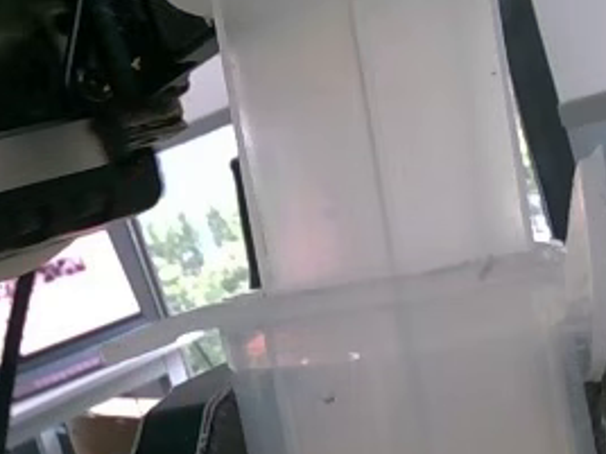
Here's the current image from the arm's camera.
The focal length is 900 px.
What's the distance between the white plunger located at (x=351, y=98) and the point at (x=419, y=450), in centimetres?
3.2 cm.
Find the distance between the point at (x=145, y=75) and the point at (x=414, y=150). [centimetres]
6.7 cm.
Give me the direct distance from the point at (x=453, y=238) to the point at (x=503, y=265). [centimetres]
0.5 cm.
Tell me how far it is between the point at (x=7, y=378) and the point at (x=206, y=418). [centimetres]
21.4 cm.
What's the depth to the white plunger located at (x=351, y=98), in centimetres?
8.0 cm.
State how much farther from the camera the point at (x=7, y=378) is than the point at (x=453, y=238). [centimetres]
19.8 cm.
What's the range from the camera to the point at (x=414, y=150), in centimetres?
8.0 cm.
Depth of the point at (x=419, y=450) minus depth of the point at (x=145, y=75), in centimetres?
-6.1 cm.
